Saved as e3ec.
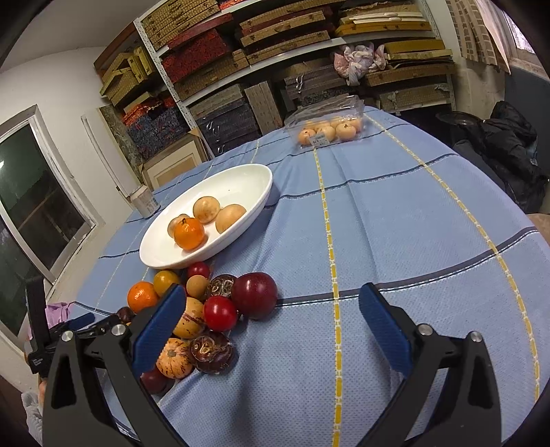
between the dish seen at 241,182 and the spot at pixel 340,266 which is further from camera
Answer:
The dish seen at 241,182.
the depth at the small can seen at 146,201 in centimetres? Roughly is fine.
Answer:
Around 52 centimetres.
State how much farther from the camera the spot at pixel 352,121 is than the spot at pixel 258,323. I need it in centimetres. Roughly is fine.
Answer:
Around 20 centimetres.
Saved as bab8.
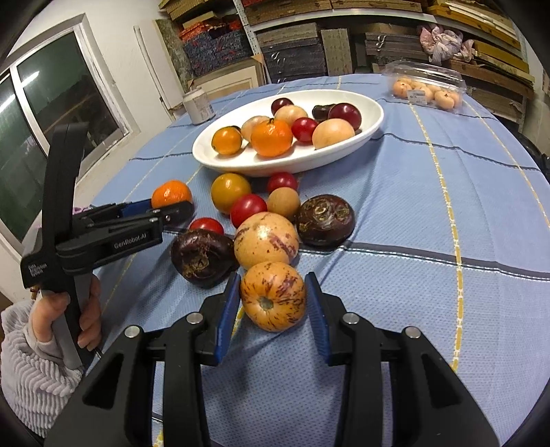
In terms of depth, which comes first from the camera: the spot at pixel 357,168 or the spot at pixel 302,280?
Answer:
The spot at pixel 302,280.
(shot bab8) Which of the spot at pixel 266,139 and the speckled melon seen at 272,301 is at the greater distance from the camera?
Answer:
The spot at pixel 266,139.
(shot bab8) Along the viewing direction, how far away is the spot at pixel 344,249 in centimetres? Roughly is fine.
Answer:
Around 15 centimetres.
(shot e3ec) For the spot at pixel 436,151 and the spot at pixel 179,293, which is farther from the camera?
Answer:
The spot at pixel 436,151.
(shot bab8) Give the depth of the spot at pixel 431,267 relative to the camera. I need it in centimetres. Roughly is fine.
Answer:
Around 11 centimetres.
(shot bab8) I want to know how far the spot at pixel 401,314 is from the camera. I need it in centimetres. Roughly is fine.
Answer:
Around 10 centimetres.
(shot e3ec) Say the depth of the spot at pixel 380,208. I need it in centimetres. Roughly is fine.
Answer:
Around 22 centimetres.
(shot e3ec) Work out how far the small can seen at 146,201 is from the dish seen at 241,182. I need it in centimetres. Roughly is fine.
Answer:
Around 32 centimetres.
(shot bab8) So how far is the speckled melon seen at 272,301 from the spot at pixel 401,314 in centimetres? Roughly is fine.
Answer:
Around 8 centimetres.
